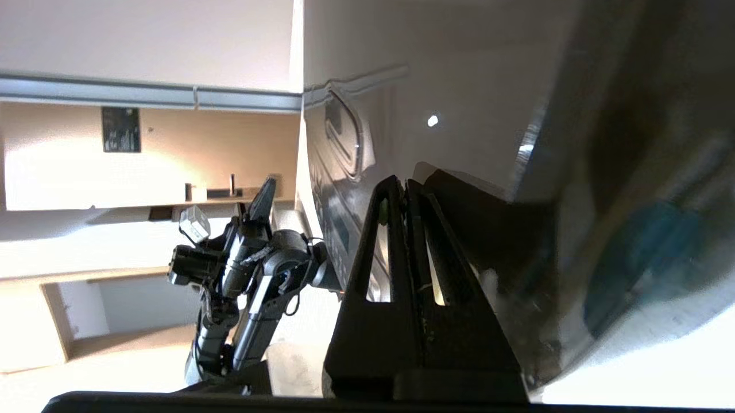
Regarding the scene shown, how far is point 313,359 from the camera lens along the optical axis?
0.355m

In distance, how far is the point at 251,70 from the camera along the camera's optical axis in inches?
46.15

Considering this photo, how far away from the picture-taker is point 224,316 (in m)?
0.613

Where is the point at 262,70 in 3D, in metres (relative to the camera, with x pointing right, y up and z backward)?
(-0.345, 0.437, -1.184)

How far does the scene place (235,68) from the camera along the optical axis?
3.807 feet

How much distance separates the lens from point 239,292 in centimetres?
60.6

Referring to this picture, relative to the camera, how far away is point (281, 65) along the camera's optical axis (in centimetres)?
121.6

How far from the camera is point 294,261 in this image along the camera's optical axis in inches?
23.63

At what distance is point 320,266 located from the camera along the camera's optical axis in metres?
0.640

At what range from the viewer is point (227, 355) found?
646 mm
